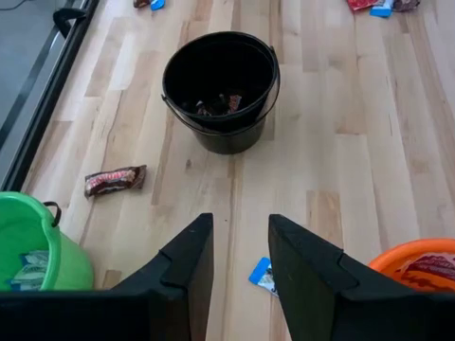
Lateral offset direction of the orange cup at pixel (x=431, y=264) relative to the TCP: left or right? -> Right
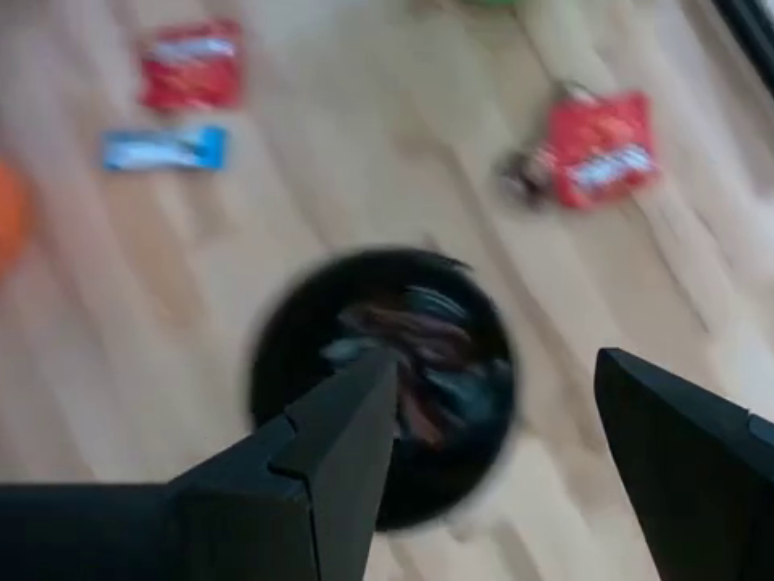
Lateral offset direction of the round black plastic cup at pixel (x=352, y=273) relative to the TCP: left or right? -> Left
